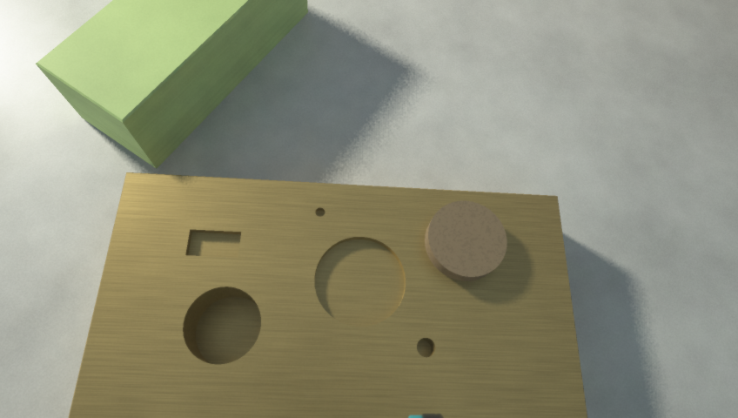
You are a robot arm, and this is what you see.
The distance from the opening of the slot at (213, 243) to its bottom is 0.4 centimetres.
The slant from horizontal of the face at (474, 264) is 0 deg.
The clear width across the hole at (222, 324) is 3.2 centimetres.
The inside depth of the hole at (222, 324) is 2.1 centimetres.
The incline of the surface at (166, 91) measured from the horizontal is 90 deg.
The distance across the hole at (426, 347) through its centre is 0.8 centimetres.
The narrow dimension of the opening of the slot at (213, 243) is 1.2 centimetres.
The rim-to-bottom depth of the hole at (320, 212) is 0.3 centimetres.
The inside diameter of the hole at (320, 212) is 0.4 centimetres.
